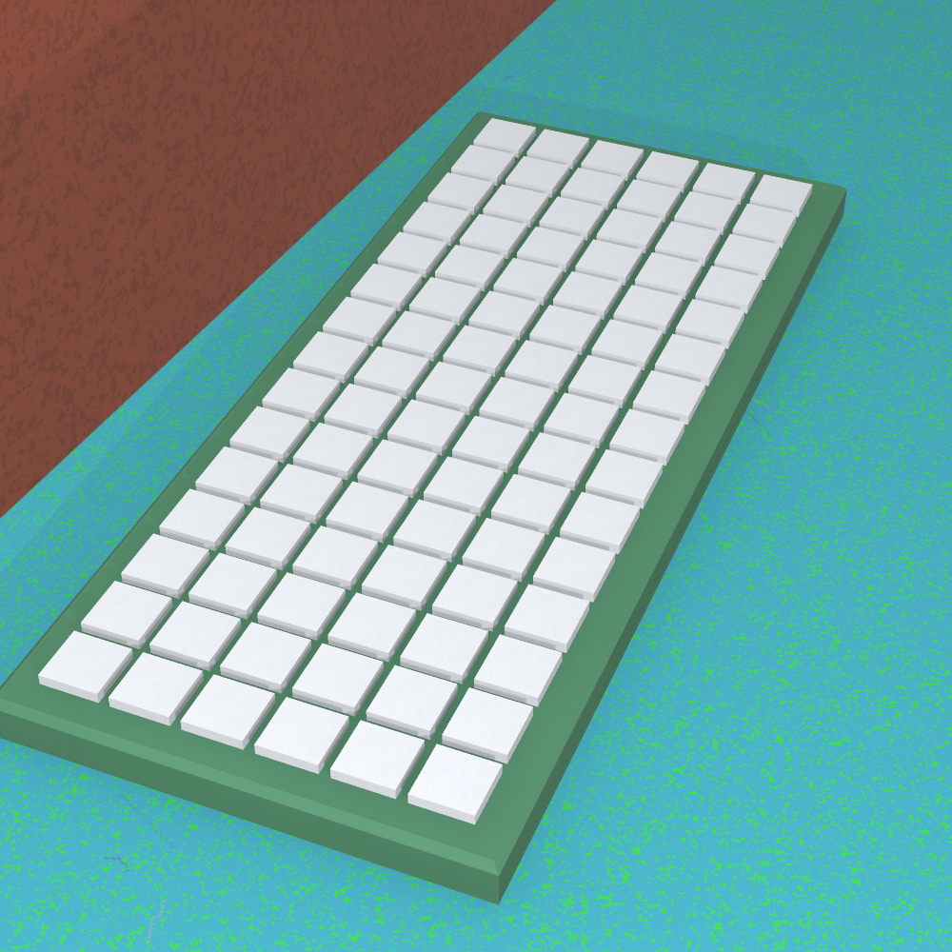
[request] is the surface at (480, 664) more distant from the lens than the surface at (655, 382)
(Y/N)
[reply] N
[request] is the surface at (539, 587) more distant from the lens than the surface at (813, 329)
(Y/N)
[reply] N
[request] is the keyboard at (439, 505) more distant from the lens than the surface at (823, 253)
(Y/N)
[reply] N
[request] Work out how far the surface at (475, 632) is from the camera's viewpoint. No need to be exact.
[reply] approximately 0.47m
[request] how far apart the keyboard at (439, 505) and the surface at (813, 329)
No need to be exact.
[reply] approximately 0.15m
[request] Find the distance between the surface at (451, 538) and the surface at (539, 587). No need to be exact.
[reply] approximately 0.03m
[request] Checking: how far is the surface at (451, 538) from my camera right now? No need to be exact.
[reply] approximately 0.49m
